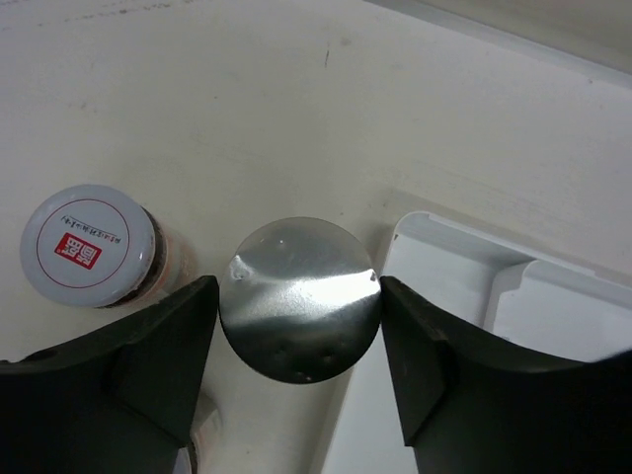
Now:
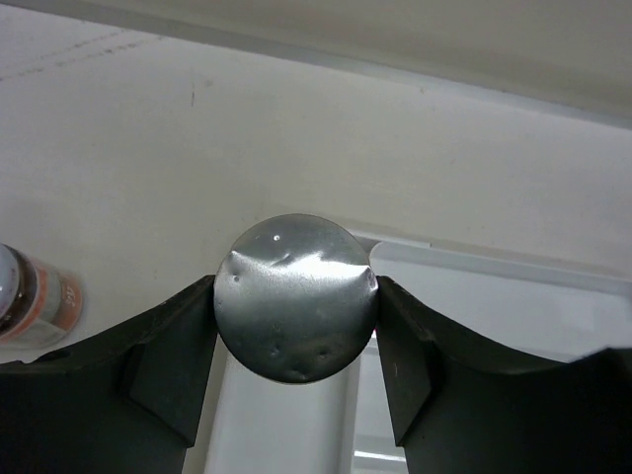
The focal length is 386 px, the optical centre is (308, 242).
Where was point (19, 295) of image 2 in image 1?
[152, 265]
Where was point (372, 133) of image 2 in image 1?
[525, 126]
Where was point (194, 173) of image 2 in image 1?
[320, 144]
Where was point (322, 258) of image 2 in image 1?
moved
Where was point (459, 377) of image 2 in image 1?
on the gripper
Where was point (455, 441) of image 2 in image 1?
on the gripper
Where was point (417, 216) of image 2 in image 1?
[564, 231]
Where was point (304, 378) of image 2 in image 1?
moved
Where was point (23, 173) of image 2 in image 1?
[141, 119]
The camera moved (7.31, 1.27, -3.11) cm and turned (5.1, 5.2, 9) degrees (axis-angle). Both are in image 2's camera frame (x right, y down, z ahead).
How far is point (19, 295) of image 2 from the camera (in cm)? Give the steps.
In image 1: (152, 265)
Lens distortion: small
With the camera's turn undone = (152, 265) rotated by (-5.1, -5.2, -9) degrees = (116, 330)
Parallax in x = 116 - 19 = 97 px
Pixels from centre = 116 - 308 = -192 px
Depth = (focal length * move right - pixels from centre * move ahead) / parallax = (386 * 7.31 - (-192) * (-3.11)) / 97 = (2821.66 - 597.12) / 97 = 2224.54 / 97 = 22.9 cm
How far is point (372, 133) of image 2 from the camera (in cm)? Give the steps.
In image 1: (525, 126)
Lens distortion: small
With the camera's turn undone = (525, 126) rotated by (-5.1, -5.2, -9) degrees = (460, 139)
Parallax in x = 460 - 372 = 88 px
Pixels from centre = 460 - 308 = 152 px
Depth = (focal length * move right - pixels from centre * move ahead) / parallax = (386 * 7.31 - 152 * (-3.11)) / 88 = (2821.66 - (-472.72)) / 88 = 3294.38 / 88 = 37.4 cm
